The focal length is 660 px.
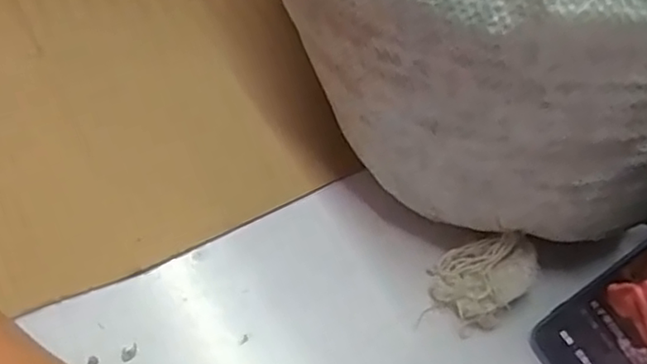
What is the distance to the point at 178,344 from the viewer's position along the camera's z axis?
280 mm

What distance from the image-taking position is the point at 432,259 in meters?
0.31

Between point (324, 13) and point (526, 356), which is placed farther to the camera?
point (526, 356)

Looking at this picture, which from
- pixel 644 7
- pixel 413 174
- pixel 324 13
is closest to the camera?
pixel 644 7

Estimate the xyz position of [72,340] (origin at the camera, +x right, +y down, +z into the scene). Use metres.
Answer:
(-0.105, 0.066, 0.276)

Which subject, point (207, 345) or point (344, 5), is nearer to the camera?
point (344, 5)

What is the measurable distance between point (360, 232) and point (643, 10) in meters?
0.16

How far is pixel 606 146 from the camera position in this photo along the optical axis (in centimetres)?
22.8

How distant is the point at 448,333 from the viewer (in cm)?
29.1

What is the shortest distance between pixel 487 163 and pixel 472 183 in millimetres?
14

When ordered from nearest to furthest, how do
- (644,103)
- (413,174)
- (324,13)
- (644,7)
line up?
(644,7) < (644,103) < (324,13) < (413,174)

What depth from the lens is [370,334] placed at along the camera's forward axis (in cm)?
28.9

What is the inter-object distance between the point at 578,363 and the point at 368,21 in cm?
16.7

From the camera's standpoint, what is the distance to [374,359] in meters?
0.28

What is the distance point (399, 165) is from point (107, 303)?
0.14 meters

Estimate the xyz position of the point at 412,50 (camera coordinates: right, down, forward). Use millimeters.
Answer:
(29, -43, 218)

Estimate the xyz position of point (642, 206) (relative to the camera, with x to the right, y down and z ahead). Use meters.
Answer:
(0.129, 0.010, 0.265)

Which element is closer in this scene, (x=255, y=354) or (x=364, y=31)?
(x=364, y=31)

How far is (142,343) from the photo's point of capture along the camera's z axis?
0.28 metres

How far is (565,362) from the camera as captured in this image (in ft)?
0.91

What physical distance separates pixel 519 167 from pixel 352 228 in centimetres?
9.6

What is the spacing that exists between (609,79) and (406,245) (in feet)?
0.43

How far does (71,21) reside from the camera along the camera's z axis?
15.32 inches
